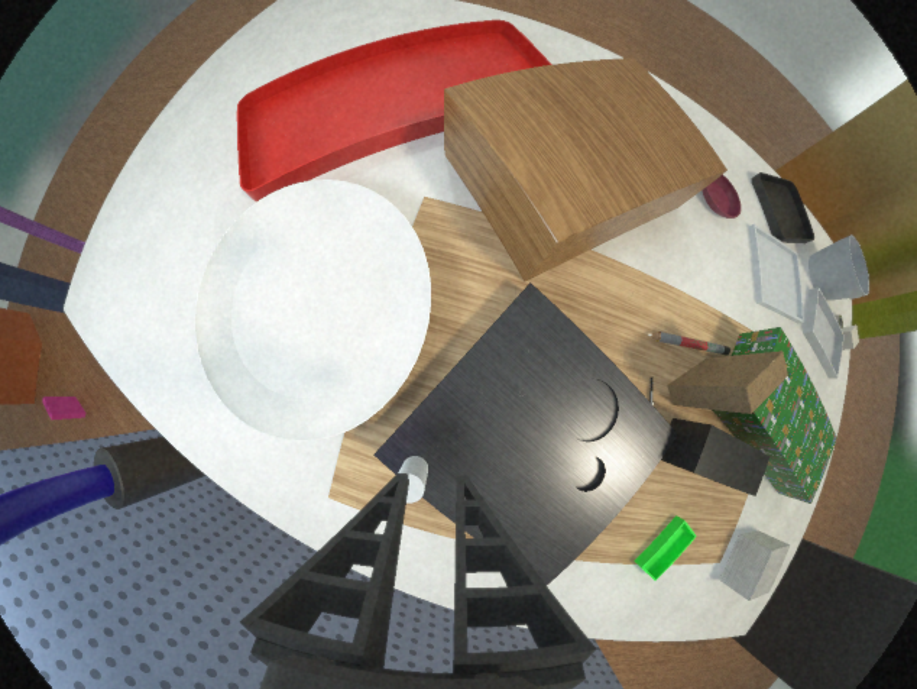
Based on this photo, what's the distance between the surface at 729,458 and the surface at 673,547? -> 13.6 cm
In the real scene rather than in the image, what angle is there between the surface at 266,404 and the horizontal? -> 26 degrees
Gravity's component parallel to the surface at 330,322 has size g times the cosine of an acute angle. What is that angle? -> 90 degrees
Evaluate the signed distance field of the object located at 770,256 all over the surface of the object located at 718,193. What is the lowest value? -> 3.6 cm
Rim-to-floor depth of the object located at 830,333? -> 1.9 cm
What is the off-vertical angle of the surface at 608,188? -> 90 degrees
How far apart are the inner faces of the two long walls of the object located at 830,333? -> 8.3 cm
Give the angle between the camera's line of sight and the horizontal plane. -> 85 degrees
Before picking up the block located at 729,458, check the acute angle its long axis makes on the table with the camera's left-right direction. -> 24 degrees
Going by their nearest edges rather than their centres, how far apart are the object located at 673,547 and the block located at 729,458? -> 5.1 cm
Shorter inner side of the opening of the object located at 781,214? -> 10.9 cm
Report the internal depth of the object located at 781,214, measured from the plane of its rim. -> 1.8 cm
